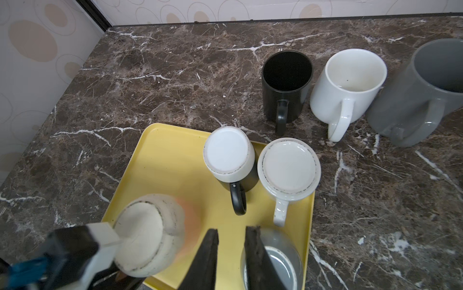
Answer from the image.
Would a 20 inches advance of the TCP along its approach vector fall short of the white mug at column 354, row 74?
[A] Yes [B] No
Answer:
B
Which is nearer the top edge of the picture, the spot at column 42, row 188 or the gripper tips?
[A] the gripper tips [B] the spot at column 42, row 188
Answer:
B
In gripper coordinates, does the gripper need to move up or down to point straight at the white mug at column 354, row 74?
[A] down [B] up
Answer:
B
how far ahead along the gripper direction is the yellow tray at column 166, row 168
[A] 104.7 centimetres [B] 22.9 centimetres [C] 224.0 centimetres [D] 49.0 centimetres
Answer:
B
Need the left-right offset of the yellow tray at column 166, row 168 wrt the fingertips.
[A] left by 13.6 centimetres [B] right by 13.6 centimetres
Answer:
A
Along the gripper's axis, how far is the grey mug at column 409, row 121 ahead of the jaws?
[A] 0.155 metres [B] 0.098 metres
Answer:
A
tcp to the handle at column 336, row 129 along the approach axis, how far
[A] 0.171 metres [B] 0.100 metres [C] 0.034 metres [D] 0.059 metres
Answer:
A
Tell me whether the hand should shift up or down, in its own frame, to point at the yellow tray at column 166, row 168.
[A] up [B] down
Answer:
B
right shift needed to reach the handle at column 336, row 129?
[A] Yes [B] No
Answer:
A
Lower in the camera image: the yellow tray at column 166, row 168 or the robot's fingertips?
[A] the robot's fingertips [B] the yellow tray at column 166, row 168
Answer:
A
